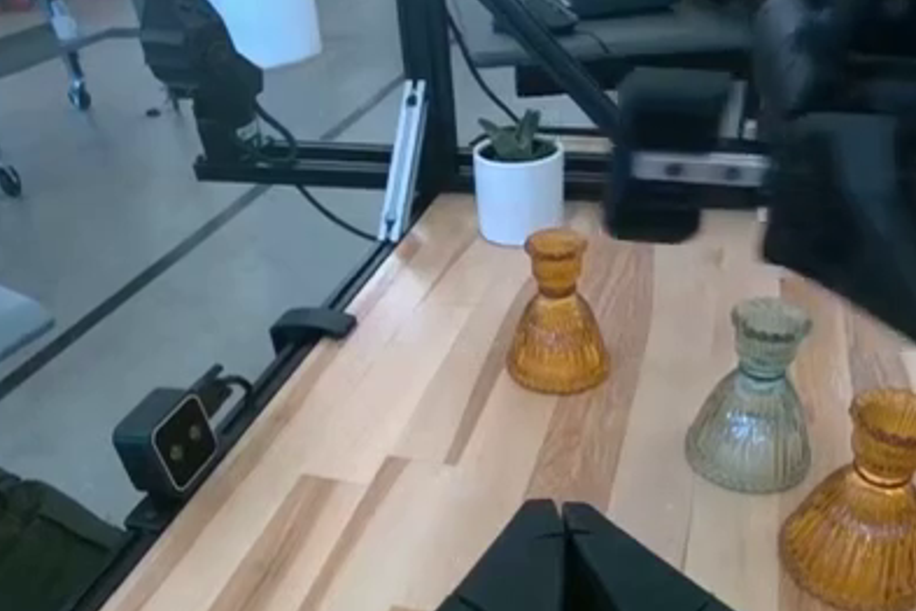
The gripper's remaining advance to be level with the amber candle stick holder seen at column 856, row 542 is 0.196 m.
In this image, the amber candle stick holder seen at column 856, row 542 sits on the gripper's right.
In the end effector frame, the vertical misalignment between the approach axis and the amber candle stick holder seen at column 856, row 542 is 0.119 m down.
